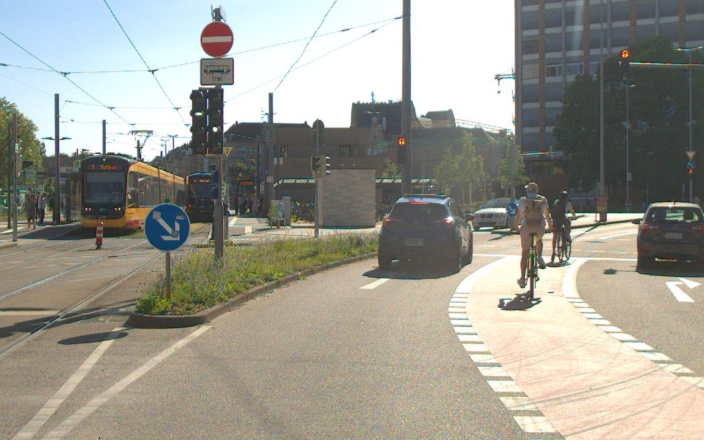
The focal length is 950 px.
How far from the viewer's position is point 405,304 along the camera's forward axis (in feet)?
46.0

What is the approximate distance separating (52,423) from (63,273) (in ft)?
45.3

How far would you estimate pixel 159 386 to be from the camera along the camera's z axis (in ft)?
26.1

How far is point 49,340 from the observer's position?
1031 centimetres

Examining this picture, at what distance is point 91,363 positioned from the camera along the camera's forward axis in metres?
8.91

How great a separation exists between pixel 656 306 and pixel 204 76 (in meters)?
8.20

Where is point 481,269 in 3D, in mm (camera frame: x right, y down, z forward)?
(2868, 1042, 21123)

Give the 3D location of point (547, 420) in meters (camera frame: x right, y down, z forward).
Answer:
(1.40, 1.38, 6.91)

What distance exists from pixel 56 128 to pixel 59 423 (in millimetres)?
49127

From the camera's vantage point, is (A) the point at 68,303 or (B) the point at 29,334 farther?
(A) the point at 68,303

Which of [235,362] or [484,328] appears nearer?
[235,362]

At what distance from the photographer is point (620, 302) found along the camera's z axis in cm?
1502

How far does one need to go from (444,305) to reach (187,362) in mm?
5892

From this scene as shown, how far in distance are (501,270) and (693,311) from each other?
731 centimetres

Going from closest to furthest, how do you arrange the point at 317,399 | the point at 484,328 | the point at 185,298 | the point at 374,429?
the point at 374,429 → the point at 317,399 → the point at 484,328 → the point at 185,298

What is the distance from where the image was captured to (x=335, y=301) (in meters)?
14.2

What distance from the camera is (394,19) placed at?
29998 millimetres

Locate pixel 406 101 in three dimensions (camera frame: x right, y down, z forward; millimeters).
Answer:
(1695, -3536, 29785)

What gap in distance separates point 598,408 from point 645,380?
153 cm

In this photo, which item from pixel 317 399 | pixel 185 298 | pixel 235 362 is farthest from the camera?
pixel 185 298

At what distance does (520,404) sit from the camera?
744cm

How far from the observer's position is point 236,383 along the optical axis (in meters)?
8.13

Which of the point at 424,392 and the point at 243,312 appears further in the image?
the point at 243,312
